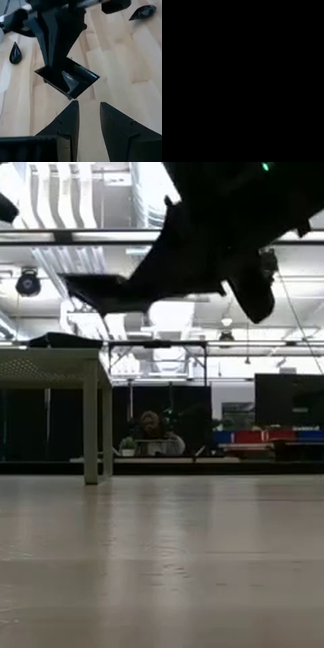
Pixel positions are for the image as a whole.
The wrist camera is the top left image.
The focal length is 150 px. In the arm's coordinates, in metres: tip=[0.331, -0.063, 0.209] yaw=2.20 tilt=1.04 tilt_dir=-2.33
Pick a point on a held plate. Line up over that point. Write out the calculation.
Held plate: at (67, 81)
Spot straight below the gripper: (117, 158)
Error right in the picture ≈ -0.038 m
Error up in the picture ≈ 0.066 m
Picture right, in the arm's axes = (cos(yaw), sin(yaw)) = (cos(2.20), sin(2.20)) = (-0.589, 0.808)
Picture up, in the arm's axes = (-sin(yaw), cos(yaw)) = (-0.808, -0.589)
Move = error right · picture right + error up · picture up = -0.038 · (-0.589, 0.808) + 0.066 · (-0.808, -0.589) = (-0.031, -0.070) m
New position = tip + move = (0.331, -0.063) + (-0.031, -0.070) = (0.300, -0.133) m
Distance to move = √((-0.031)² + (-0.070)²) = 0.077 m
Lined up before moving (within 0.02 m)? 0.077 ≥ 0.02, so no
